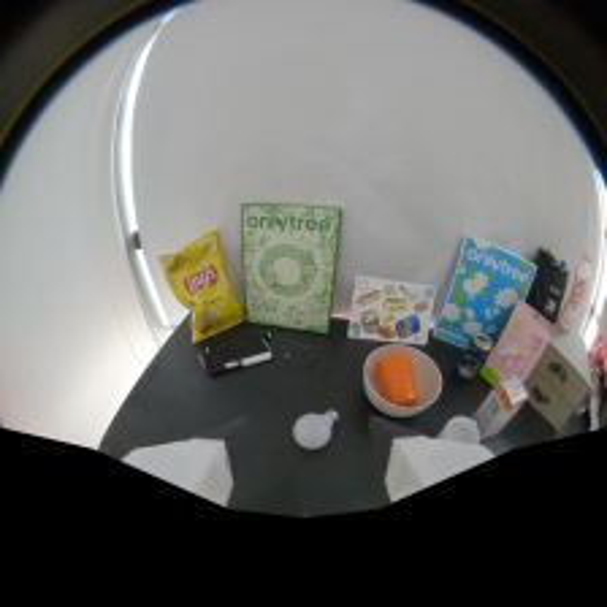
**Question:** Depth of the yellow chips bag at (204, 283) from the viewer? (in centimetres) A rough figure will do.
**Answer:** 51 centimetres from the camera.

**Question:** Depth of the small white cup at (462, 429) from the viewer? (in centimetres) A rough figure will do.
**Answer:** 29 centimetres from the camera.

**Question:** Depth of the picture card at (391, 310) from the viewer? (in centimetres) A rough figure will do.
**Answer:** 54 centimetres from the camera.

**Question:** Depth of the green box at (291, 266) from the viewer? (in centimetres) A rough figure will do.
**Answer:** 50 centimetres from the camera.

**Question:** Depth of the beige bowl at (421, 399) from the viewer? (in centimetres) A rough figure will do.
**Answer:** 38 centimetres from the camera.

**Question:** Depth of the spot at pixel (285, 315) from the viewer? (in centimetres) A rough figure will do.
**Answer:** 56 centimetres from the camera.

